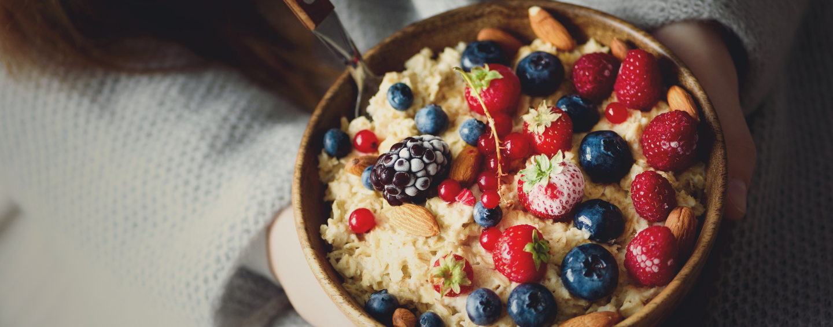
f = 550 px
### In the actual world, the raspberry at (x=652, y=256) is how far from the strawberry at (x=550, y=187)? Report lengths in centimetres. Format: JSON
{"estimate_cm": 3.6}

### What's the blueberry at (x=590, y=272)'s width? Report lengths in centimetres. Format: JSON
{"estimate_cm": 1.8}

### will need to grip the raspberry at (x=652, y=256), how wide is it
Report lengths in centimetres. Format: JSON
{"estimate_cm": 1.8}

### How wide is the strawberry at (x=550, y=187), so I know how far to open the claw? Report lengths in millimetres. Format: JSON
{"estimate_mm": 22}

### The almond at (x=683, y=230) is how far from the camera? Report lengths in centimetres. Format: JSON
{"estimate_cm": 16.7}

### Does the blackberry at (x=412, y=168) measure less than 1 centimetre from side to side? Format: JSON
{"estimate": false}

